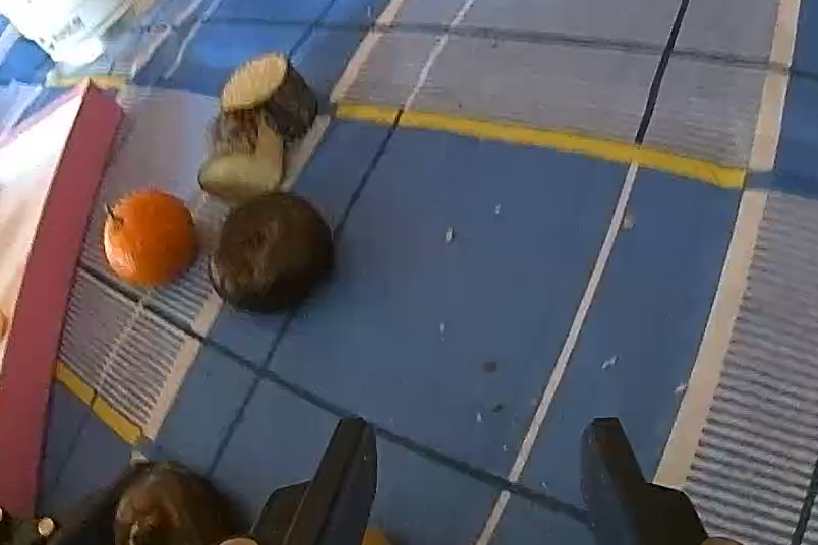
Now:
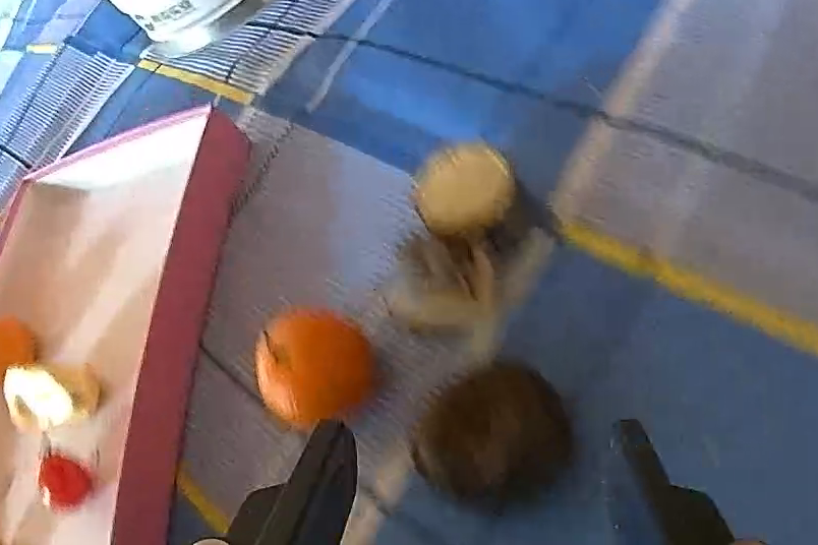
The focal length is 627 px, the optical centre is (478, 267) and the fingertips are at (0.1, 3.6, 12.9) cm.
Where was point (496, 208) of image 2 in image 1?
[274, 90]
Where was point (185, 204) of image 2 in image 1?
[64, 156]
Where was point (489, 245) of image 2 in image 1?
[274, 121]
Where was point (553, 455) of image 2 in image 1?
[317, 258]
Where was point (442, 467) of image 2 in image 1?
[228, 275]
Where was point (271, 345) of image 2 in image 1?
[113, 219]
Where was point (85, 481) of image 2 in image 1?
out of view
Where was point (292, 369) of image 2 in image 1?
[127, 231]
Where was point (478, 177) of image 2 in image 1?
[264, 74]
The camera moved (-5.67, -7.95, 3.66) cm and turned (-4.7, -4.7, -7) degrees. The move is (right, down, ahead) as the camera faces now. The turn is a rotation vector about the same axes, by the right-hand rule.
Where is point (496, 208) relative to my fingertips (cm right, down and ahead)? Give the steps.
Same point in image 1: (274, 90)
Lens distortion: too large to triangulate
Estimated depth ≈ 19.5 cm
Right of the camera = (x - centre x) * depth / focal length = (496 - 478) * 19.5 / 627 = 0.6 cm
Down from the camera = (y - centre y) * depth / focal length = (208 - 267) * 19.5 / 627 = -1.8 cm
Offset = (right, down, depth) - fingertips = (0.6, -1.8, 19.5) - (0.1, 3.6, 12.9) = (0.5, -5.4, 6.6) cm
Between the fingers? no
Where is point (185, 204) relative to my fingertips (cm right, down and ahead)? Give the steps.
Same point in image 1: (64, 156)
Lens distortion: too large to triangulate
Estimated depth ≈ 24.0 cm
Right of the camera ≈ -12.2 cm
Down from the camera ≈ -2.6 cm
Offset = (right, down, depth) - fingertips = (-12.2, -2.6, 24.0) - (0.1, 3.6, 12.9) = (-12.3, -6.2, 11.1) cm
Between the fingers? no
